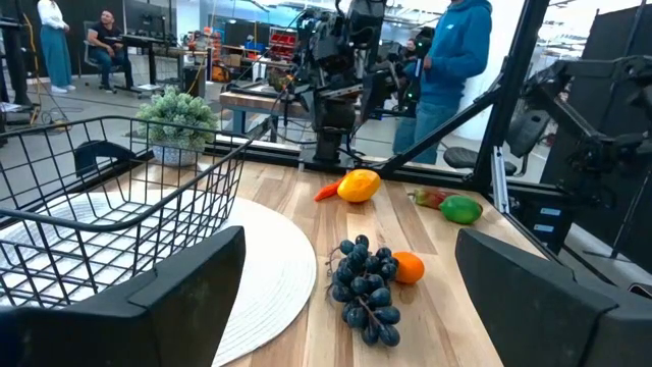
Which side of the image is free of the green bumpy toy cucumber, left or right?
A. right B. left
B.
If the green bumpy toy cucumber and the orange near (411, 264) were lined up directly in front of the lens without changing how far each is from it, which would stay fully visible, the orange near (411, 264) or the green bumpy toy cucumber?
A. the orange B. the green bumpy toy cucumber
A.
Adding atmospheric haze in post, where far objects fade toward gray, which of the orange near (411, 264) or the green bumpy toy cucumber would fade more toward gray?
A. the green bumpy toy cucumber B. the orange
A.
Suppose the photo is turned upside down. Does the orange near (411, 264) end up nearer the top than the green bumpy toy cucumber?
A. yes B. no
A.
